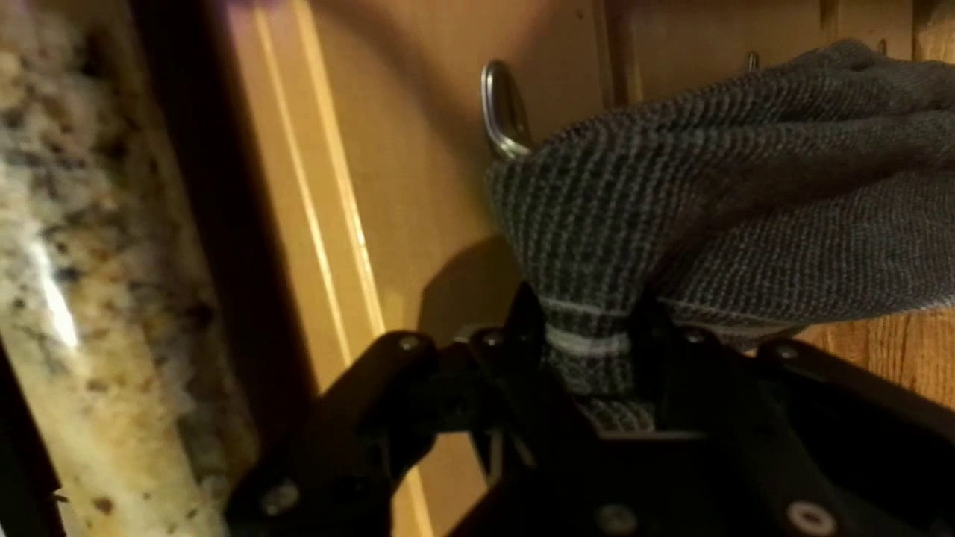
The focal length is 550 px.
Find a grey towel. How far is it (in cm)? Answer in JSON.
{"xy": [787, 237], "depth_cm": 18.6}
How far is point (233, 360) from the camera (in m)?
0.121
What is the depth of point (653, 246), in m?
0.153
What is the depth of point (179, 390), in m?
0.106
